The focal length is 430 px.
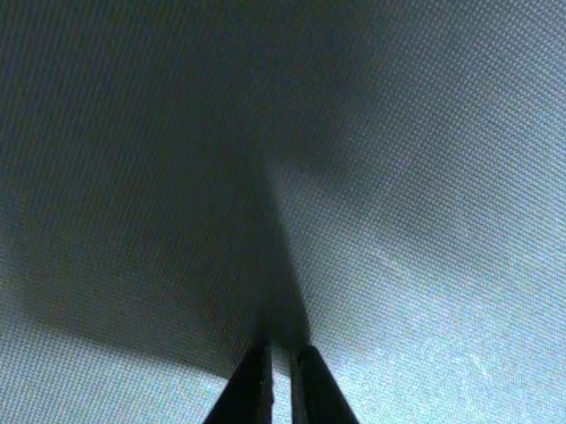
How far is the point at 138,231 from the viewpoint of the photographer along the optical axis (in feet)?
0.265

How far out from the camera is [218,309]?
0.088 meters

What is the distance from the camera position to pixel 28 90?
0.071 meters

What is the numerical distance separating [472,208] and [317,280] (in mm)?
34

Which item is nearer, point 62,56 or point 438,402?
point 62,56

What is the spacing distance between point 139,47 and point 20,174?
31 mm

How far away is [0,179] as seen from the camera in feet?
0.246

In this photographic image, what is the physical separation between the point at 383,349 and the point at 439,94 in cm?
5.5

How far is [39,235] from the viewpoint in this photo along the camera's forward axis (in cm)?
7.9

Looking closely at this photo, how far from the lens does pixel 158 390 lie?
0.304 ft

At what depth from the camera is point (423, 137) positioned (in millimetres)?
80

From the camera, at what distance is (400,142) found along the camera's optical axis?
0.261ft

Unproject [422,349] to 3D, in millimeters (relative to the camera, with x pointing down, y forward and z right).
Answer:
(31, 97, 32)

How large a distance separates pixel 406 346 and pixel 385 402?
0.016 meters

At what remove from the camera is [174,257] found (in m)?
0.083

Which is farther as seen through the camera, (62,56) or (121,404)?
(121,404)

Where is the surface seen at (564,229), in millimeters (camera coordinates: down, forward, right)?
(4, 90, 59)

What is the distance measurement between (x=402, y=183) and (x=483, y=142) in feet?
0.056

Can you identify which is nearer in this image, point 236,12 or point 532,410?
point 236,12

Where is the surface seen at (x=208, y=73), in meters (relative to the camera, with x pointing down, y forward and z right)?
(-0.023, 0.073, -0.012)

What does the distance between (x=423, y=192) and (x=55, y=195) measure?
6.9 centimetres
